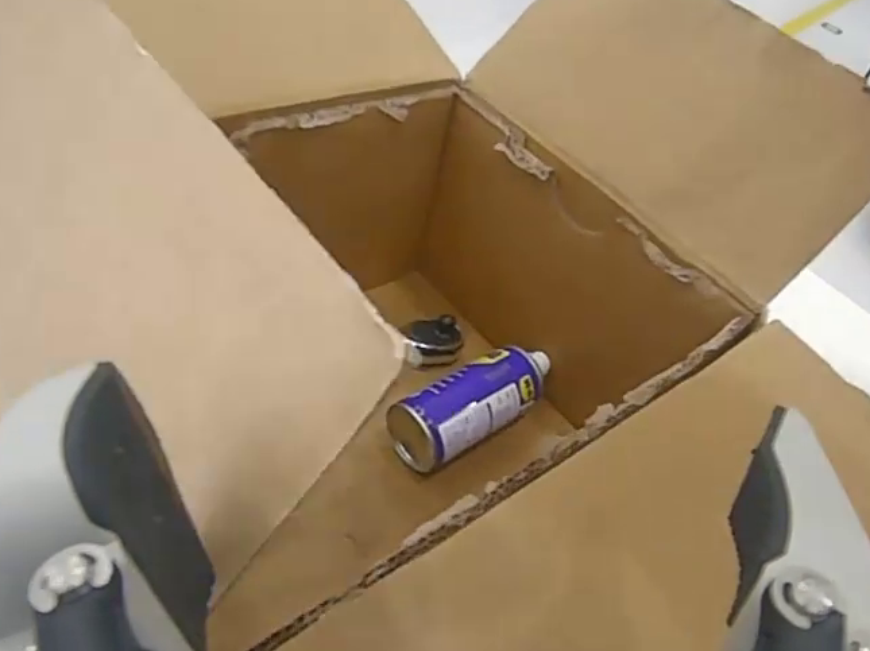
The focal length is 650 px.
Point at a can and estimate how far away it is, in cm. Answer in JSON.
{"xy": [470, 406], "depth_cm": 37.2}
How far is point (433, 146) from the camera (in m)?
0.423
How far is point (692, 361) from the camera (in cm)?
28.3
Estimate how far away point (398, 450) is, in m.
0.388
